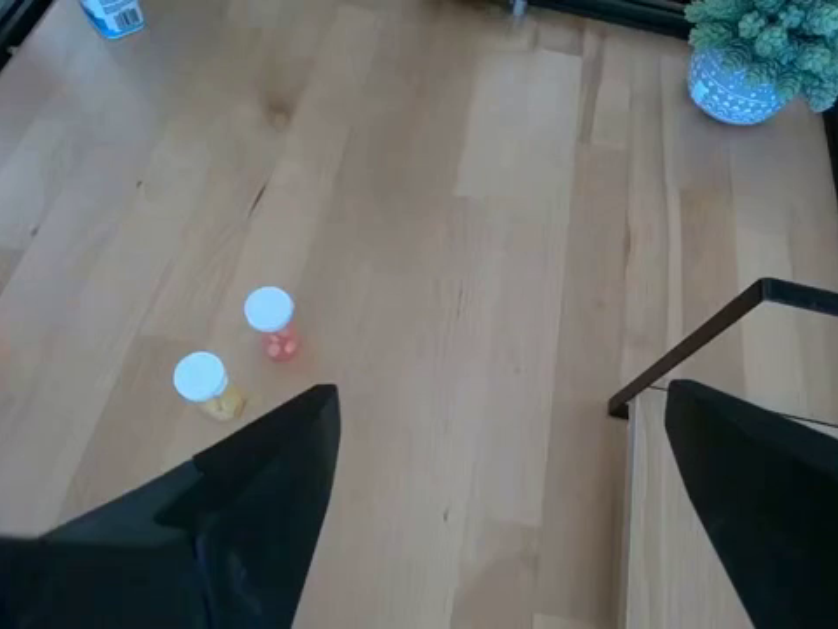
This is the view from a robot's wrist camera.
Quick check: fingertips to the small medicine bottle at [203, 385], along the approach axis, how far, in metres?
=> 0.174 m
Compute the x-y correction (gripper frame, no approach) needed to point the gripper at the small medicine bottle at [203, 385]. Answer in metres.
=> 0.146 m to the left, 0.087 m down
